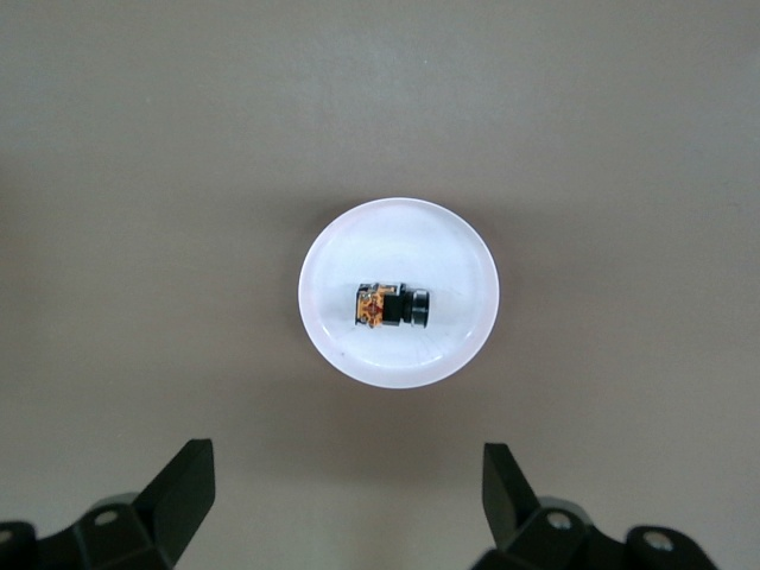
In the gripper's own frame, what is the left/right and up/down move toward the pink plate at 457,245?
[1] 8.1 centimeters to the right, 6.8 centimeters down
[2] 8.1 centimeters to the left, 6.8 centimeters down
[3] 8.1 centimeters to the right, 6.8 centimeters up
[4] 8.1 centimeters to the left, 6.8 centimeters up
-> [3]
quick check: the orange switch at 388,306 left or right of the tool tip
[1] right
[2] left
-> [1]
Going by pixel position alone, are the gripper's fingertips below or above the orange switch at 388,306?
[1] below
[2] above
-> [1]
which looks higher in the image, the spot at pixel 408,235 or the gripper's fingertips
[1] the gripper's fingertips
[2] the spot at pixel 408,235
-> [2]
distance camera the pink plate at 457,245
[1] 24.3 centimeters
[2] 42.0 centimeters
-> [2]
